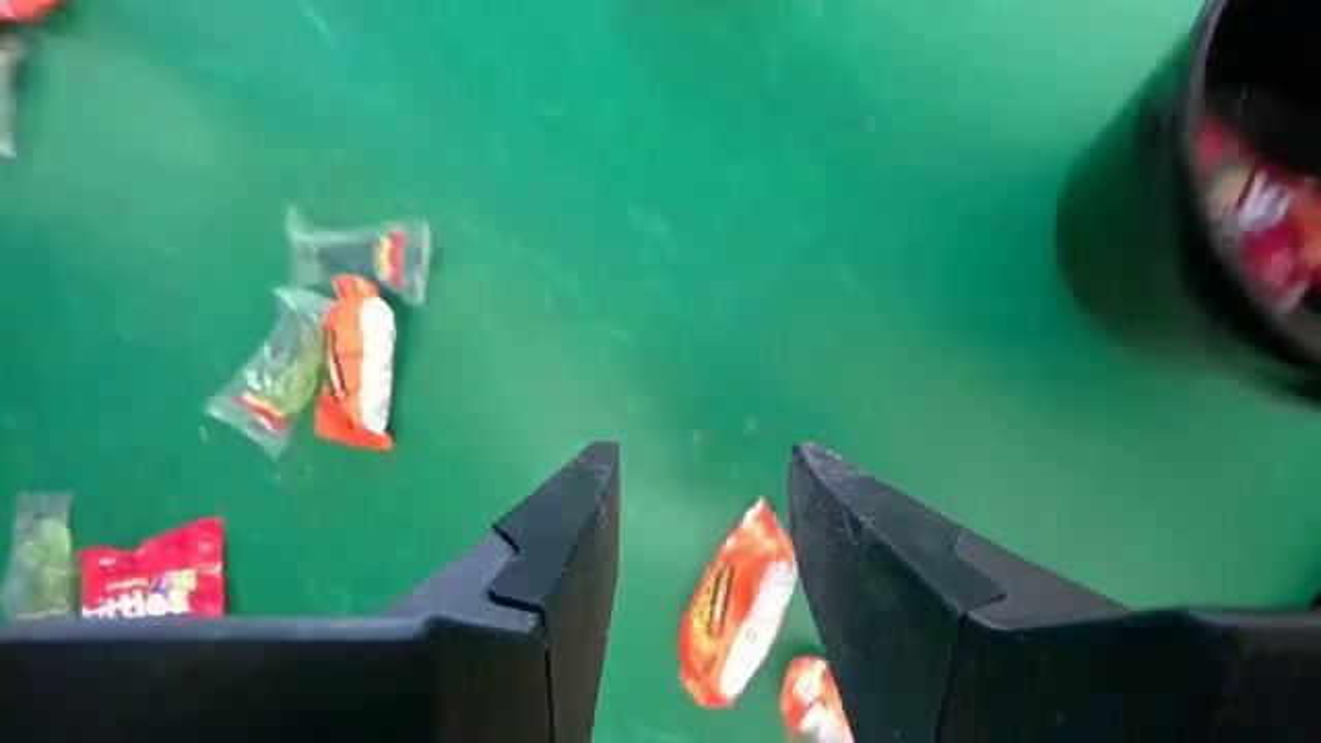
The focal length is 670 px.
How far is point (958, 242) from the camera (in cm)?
28.0
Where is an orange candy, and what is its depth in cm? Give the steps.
Position in the image: (723, 599)
Endpoints: (697, 586), (782, 624)
Size in the image = √((782 - 697)² + (624 - 586)²) = 93 px
Physical size ≈ 3.7 cm
Depth = focal length · physical size / size in the image = 670 · 3.7 / 93 = 26.7 cm
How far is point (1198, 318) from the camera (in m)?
0.181
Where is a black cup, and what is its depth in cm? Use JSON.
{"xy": [1239, 186], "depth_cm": 24.0}
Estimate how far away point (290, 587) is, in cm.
31.5
